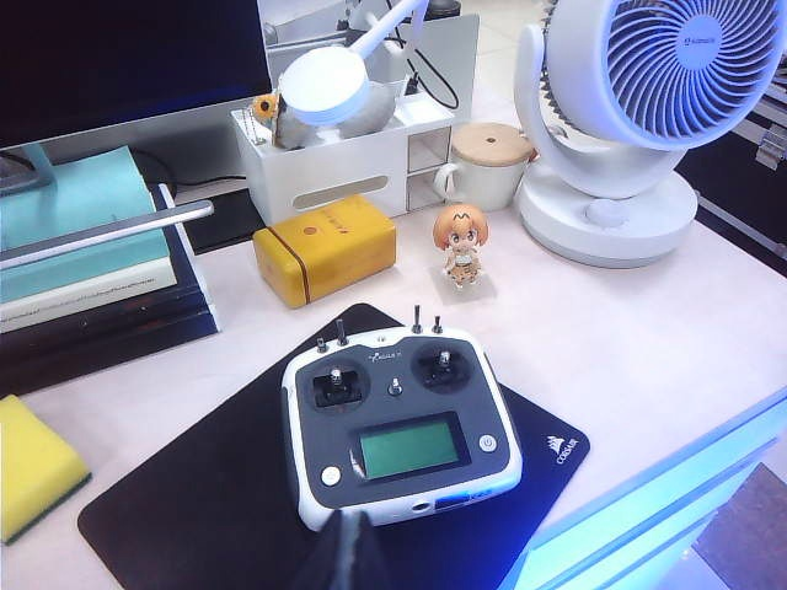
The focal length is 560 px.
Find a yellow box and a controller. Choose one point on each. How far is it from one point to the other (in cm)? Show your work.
Yellow box: at (321, 251), depth ≈ 57.1 cm
Controller: at (400, 427), depth ≈ 42.4 cm
Offset across the image ≈ 16.7 cm
Depth offset = 57.1 - 42.4 = 14.7 cm
Total distance = sqrt(offset across the image^2 + depth offset^2) = sqrt(16.7^2 + 14.7^2) = 22.2 cm
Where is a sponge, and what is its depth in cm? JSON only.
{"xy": [42, 467], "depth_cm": 42.0}
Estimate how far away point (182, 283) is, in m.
0.549
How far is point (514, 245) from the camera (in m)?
0.678
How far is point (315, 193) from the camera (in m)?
0.642
